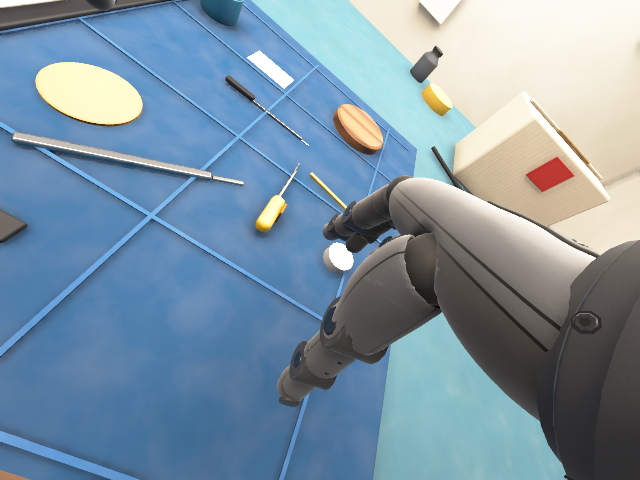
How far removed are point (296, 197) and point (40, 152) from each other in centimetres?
25.8

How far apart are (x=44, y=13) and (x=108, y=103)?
4.90 inches

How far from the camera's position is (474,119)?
153.3cm

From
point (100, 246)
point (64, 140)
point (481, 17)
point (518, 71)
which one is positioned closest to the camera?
point (100, 246)

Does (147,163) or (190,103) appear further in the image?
(190,103)

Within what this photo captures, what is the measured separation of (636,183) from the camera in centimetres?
143.9

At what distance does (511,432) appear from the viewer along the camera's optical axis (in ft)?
1.323

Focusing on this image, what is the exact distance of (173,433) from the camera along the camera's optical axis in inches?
7.68

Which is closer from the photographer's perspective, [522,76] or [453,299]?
[453,299]

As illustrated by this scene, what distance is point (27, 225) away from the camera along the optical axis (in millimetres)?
202

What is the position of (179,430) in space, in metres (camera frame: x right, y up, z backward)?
(-0.107, -0.145, -0.198)

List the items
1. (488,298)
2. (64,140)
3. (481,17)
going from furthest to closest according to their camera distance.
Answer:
1. (481,17)
2. (64,140)
3. (488,298)

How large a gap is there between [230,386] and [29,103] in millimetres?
322

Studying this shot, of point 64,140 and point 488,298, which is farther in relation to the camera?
point 64,140

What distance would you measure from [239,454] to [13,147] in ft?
1.051

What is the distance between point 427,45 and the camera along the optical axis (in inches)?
53.51

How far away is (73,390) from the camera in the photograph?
17.8 centimetres

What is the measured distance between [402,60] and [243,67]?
0.850 m

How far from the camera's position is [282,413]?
0.240 m

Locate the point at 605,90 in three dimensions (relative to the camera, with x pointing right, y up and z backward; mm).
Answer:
(1402, 734, -1275)

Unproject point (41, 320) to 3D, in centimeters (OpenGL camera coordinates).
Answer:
(-19.9, -5.7, -18.5)

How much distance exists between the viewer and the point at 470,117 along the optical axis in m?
1.532

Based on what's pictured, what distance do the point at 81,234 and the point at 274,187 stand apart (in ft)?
0.683
